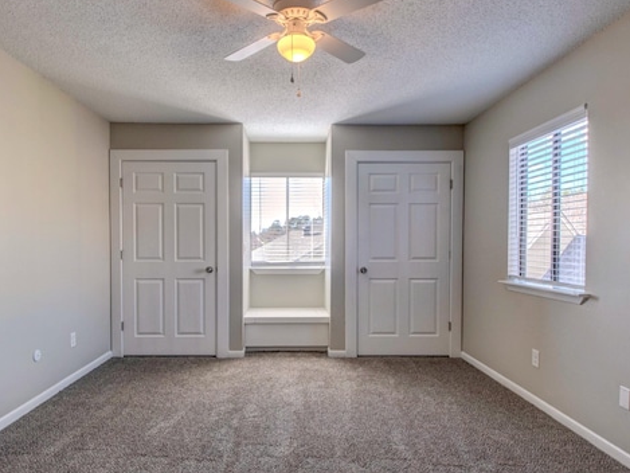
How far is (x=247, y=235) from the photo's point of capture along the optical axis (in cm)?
439

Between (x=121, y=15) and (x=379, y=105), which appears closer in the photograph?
(x=121, y=15)

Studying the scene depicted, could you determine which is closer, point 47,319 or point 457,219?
point 47,319

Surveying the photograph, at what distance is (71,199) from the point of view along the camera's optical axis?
10.6ft

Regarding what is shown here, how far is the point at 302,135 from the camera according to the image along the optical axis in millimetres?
4405

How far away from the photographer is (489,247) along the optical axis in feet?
11.8

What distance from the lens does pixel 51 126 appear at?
295cm

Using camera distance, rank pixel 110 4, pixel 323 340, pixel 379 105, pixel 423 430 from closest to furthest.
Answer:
pixel 110 4, pixel 423 430, pixel 379 105, pixel 323 340

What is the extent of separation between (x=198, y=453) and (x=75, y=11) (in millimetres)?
2400

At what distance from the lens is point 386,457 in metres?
2.17

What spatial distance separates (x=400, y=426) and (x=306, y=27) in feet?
7.73

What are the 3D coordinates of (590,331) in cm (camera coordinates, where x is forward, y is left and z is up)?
(241, -158, -55)

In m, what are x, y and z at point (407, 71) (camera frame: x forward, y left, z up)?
(2.82, -0.63, 1.13)

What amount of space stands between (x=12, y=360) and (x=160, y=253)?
166 centimetres

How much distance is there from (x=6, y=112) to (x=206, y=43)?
136cm

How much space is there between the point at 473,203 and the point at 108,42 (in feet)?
10.7

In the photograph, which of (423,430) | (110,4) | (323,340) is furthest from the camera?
(323,340)

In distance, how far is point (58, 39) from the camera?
2.29 m

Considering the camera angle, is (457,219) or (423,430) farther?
(457,219)

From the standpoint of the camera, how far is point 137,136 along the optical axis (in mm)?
3947

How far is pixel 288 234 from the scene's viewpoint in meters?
4.70

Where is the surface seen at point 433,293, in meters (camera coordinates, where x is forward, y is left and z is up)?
(4.12, -1.18, -0.57)

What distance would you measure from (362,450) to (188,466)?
3.03ft
